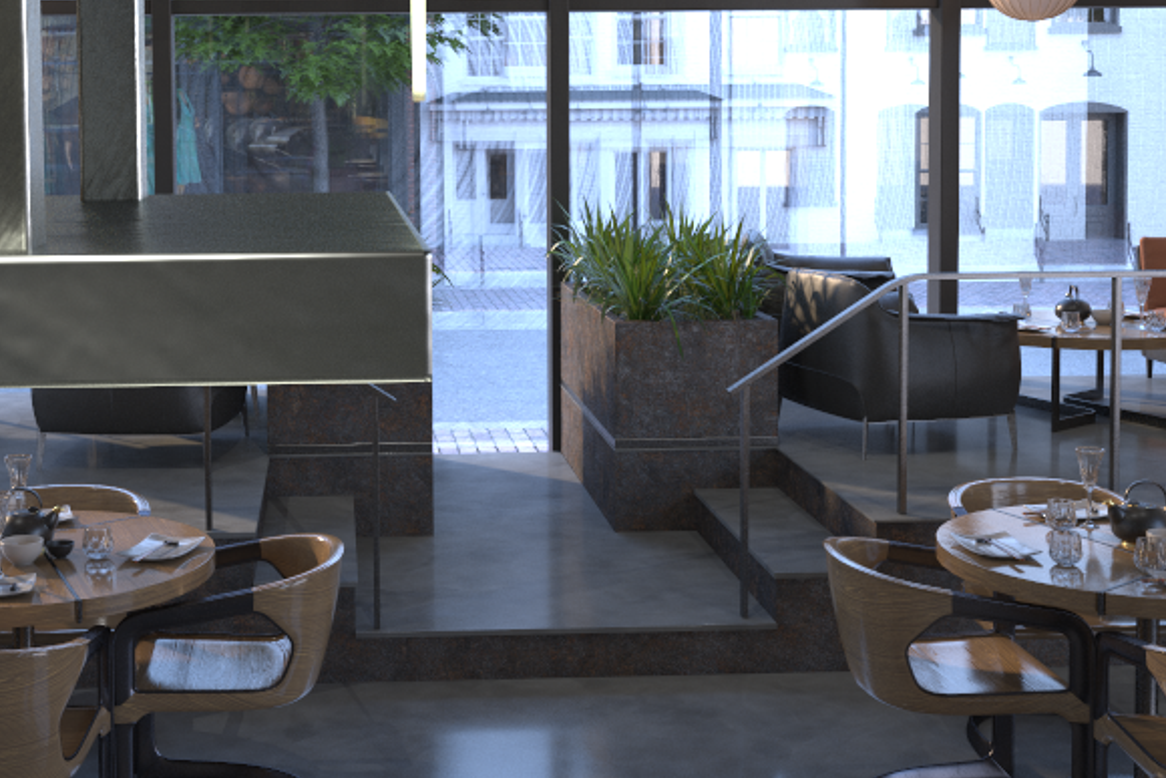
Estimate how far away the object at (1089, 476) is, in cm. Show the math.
Edge pixels: (1091, 446), (1091, 522)
Actual span: about 22.3 cm
Apparent span = 522 - 446 = 76 px
Focal length: about 1780 px
Distance = focal length * actual span / apparent span = 1780 * 22.3 / 76 = 522.3 cm
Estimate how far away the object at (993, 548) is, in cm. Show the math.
Edge pixels: (947, 543), (1033, 549)
Actual span: about 23.5 cm
Apparent span = sqrt((1033 - 947)^2 + (549 - 543)^2) = 86 px
Distance = focal length * actual span / apparent span = 1780 * 23.5 / 86 = 486.4 cm
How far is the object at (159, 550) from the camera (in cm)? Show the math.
Edge pixels: (122, 556), (206, 537)
Actual span: about 24.1 cm
Apparent span = sqrt((206 - 122)^2 + (556 - 537)^2) = 86 px
Distance = focal length * actual span / apparent span = 1780 * 24.1 / 86 = 498.8 cm
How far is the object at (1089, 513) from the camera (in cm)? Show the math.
Edge pixels: (1022, 512), (1110, 509)
Actual span: about 26.4 cm
Apparent span = sqrt((1110 - 1022)^2 + (512 - 509)^2) = 88 px
Distance = focal length * actual span / apparent span = 1780 * 26.4 / 88 = 534.0 cm
